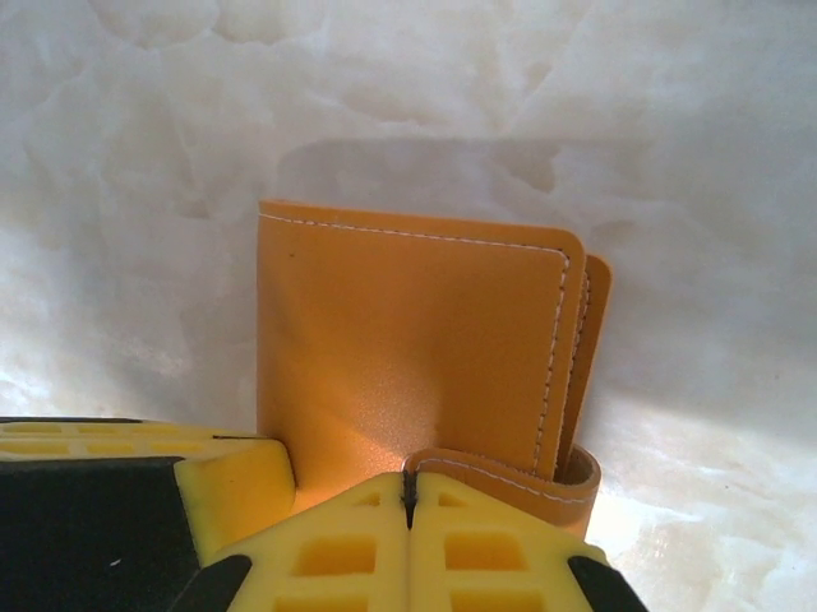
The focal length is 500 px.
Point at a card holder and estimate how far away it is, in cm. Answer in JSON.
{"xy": [427, 343], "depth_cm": 9.7}
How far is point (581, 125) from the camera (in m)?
0.10
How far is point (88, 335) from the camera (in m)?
0.15
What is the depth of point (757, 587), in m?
0.11
